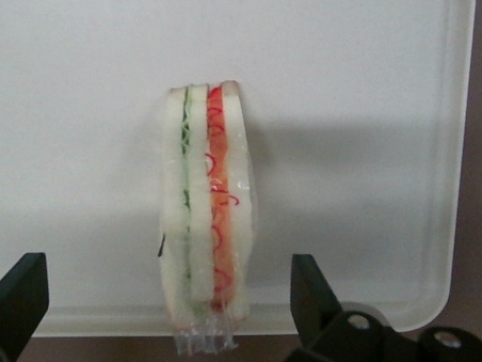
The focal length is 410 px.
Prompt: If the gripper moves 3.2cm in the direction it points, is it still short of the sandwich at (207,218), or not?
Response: yes

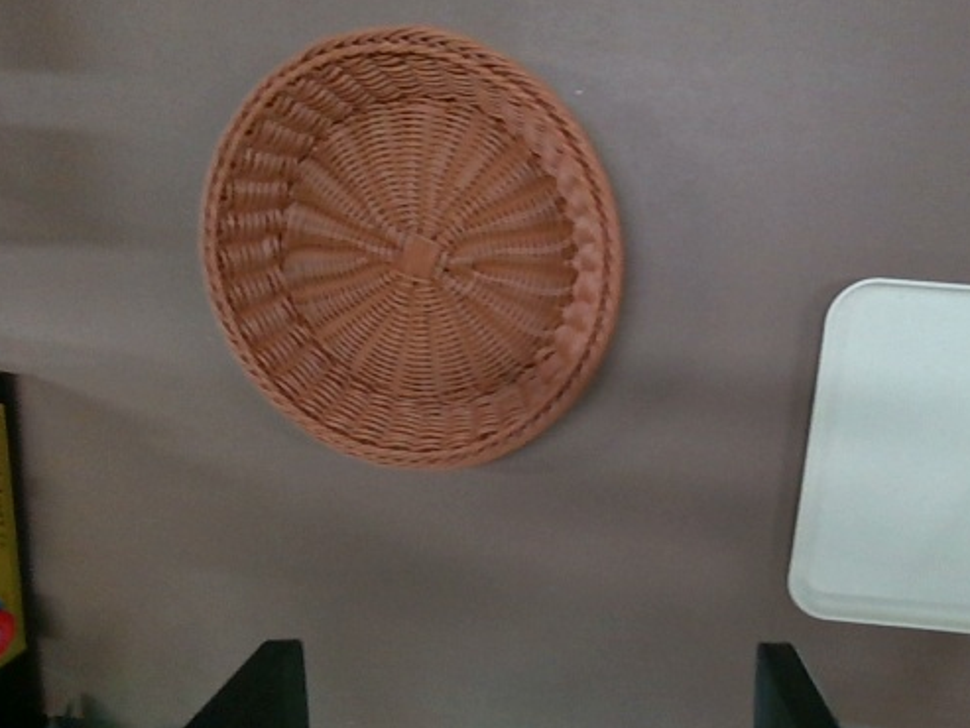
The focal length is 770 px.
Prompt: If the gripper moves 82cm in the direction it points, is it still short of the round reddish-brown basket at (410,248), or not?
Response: no

